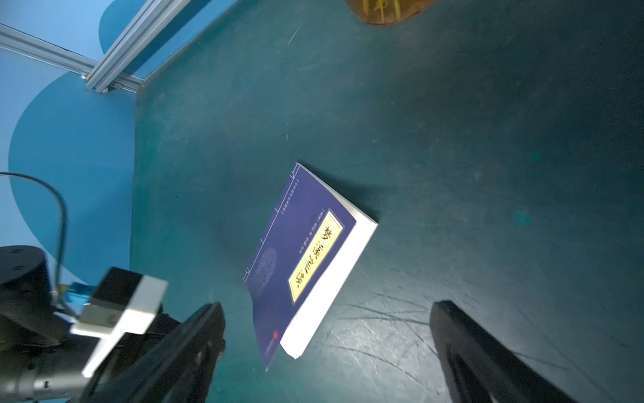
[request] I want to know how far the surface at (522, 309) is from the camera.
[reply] 6.9 inches
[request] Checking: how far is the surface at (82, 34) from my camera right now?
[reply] 20.9 inches
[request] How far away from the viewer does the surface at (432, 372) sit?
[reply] 8.1 inches
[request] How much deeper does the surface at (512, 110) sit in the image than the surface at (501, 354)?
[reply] 4.8 inches
